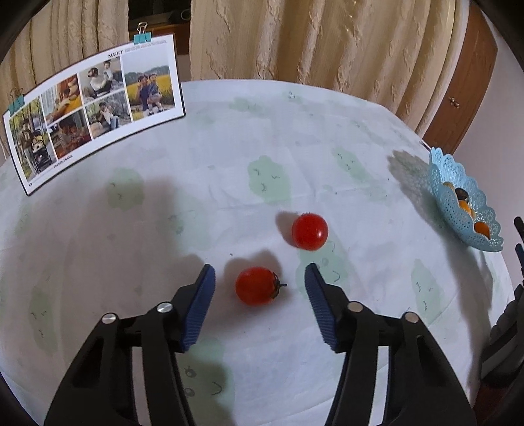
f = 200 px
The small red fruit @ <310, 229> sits 0.146 m from the camera.
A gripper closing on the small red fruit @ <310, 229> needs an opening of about 0.028 m.
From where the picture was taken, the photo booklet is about 0.187 m away.
